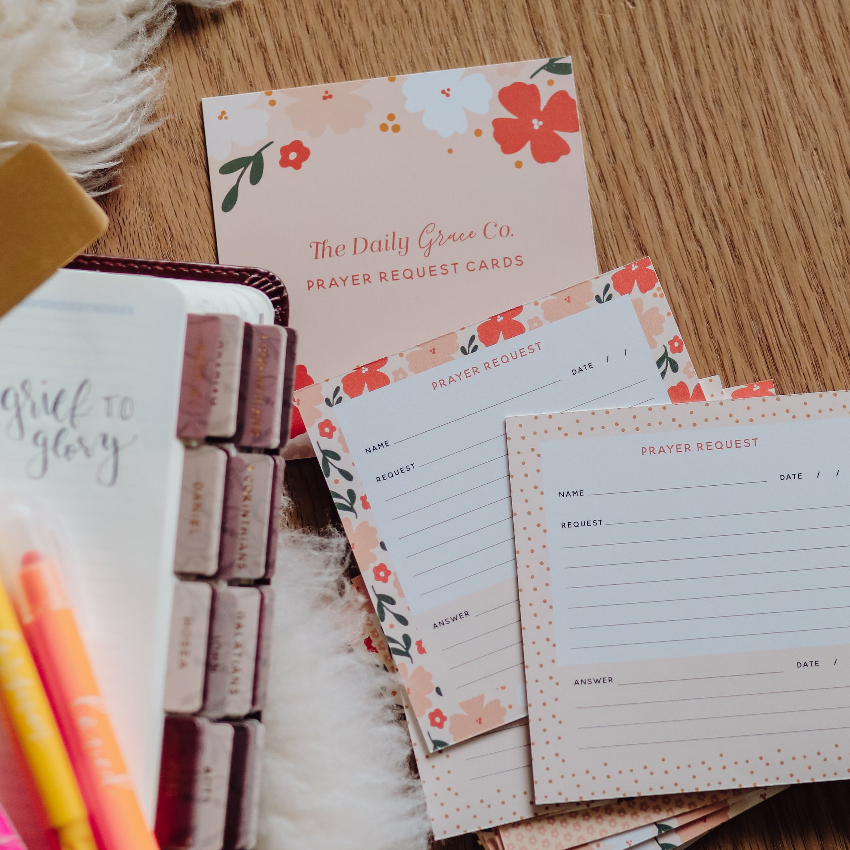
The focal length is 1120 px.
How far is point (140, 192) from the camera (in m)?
0.31
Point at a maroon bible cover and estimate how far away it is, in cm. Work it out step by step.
Location: (194, 273)
Edge pixels: (75, 257), (287, 292)
Apparent span = √((287 - 75)² + (292 - 257)²) = 215 px
Real span ≈ 5.2 cm
Distance from the camera = focal length × real span / apparent span = 1120 × 5.2 / 215 = 27.1 cm
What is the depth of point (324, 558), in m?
0.31
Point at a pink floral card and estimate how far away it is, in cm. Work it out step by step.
Location: (460, 473)
Edge pixels: (402, 677), (637, 262)
Apparent span = √((637 - 402)² + (677 - 262)²) = 477 px
Real span ≈ 13.1 cm
Distance from the camera = focal length × real span / apparent span = 1120 × 13.1 / 477 = 30.8 cm
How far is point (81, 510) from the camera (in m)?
0.25
